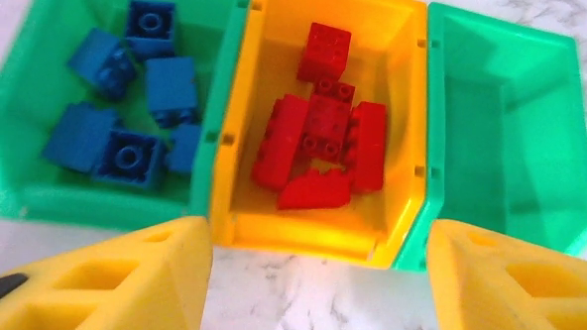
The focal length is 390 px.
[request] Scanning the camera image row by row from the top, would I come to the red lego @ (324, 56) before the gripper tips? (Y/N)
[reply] Y
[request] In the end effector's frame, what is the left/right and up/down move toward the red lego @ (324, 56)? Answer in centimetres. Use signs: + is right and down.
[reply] [0.2, 2.9]
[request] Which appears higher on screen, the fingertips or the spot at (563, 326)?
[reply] the fingertips
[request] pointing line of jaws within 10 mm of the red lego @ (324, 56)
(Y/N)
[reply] N
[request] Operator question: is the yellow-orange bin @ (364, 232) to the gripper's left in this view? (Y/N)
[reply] N
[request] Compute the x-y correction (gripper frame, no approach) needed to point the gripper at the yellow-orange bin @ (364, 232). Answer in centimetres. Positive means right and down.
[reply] [2.8, 11.3]
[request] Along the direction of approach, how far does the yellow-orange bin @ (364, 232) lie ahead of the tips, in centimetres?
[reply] 11.2
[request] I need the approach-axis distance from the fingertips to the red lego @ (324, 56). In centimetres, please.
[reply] 20.1
